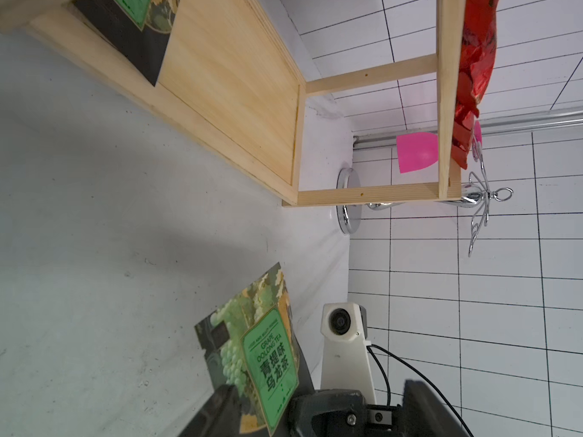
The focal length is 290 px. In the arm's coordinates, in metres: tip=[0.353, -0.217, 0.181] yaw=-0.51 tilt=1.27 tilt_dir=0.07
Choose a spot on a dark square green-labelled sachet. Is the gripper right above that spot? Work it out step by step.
Dark square green-labelled sachet: at (267, 346)
Going straight down, the gripper lands at: (24, 342)
Gap right in the picture ~ 0.047 m
Gap up in the picture ~ -0.002 m
Picture right, in the arm's axes = (cos(yaw), sin(yaw)) = (cos(-0.51), sin(-0.51)) = (0.873, -0.488)
Picture up, in the arm's axes = (-sin(yaw), cos(yaw)) = (0.488, 0.873)
Move = gap right * picture right + gap up * picture up = 0.047 * (0.873, -0.488) + (-0.002) * (0.488, 0.873) = (0.040, -0.025) m
Goal = tip + move = (0.353, -0.217) + (0.040, -0.025) = (0.393, -0.242) m
Length of the move = sqrt(0.040**2 + (-0.025)**2) = 0.047 m
Lined up (within 0.02 m)? 0.047 >= 0.02, so no
